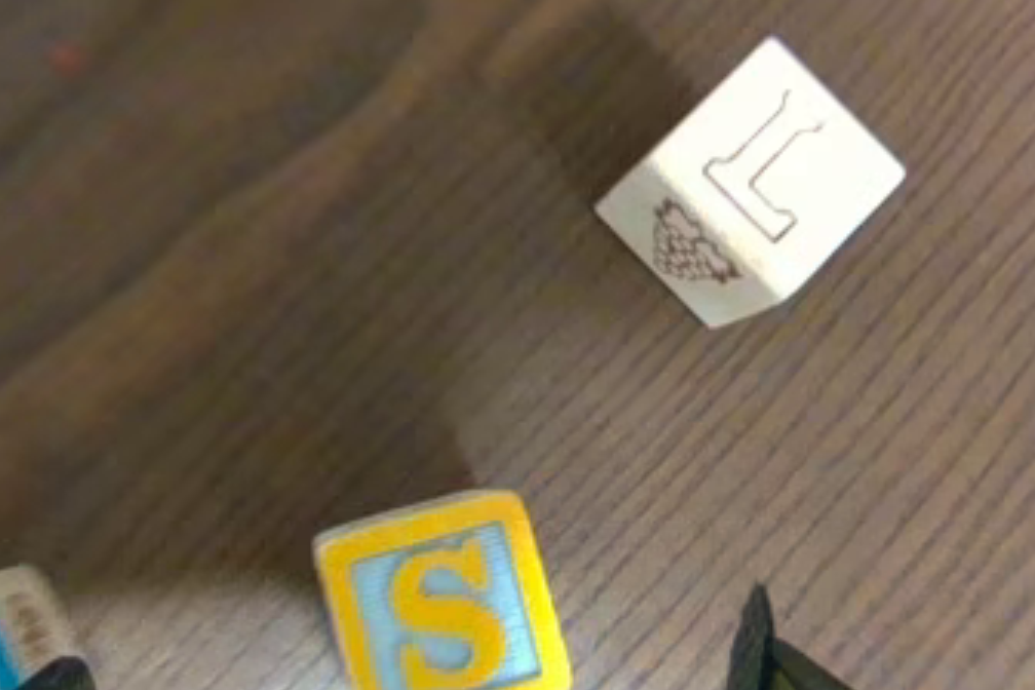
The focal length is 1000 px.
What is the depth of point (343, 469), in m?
0.17
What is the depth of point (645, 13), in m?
0.18
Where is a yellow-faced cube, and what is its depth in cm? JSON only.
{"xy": [435, 589], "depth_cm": 13.8}
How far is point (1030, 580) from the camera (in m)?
0.18
